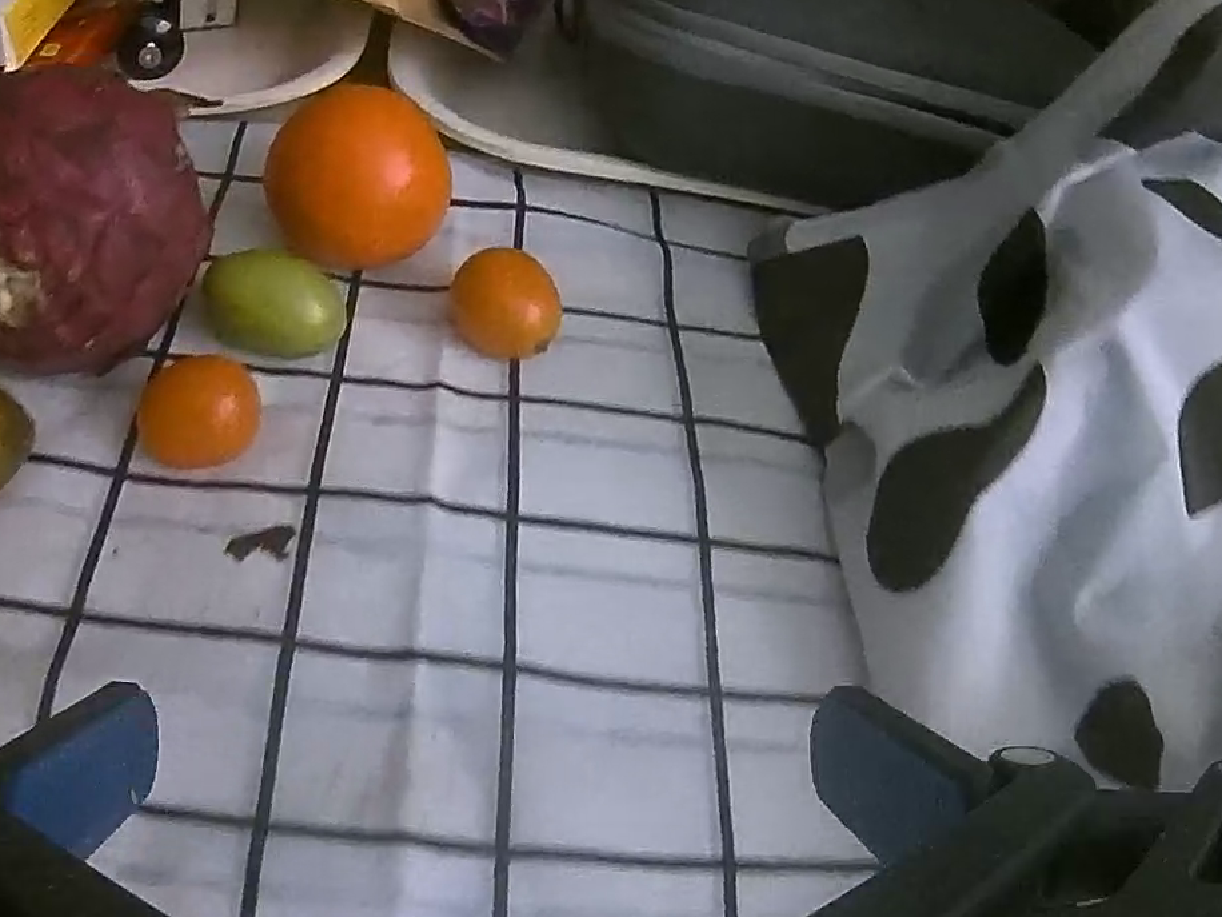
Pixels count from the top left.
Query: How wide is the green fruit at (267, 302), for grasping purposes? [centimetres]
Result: about 3.5 cm
